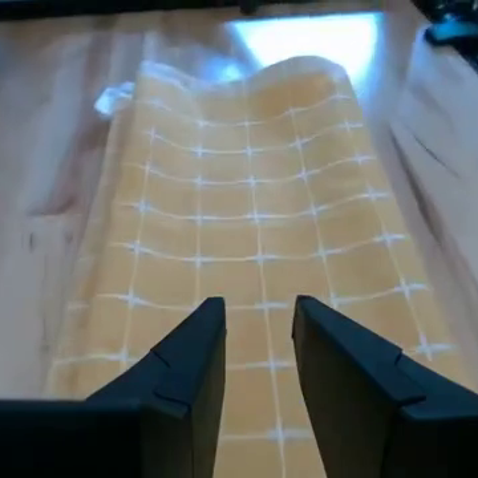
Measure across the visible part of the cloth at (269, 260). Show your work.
Real size: about 20.8 cm
Edge pixels: (58, 345), (398, 209)
Size in pixels = sqrt((398 - 58)^2 + (345 - 209)^2) = 366 px
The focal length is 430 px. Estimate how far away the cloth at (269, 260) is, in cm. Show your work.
Distance from the camera = focal length * real size / size in pixels = 430 * 20.8 / 366 = 24.4 cm
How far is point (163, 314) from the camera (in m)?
0.223
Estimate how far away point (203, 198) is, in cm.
27.6
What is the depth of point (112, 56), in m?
0.404
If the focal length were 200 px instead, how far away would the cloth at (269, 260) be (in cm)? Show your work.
Distance from the camera = focal length * real size / size in pixels = 200 * 20.8 / 366 = 11.4 cm
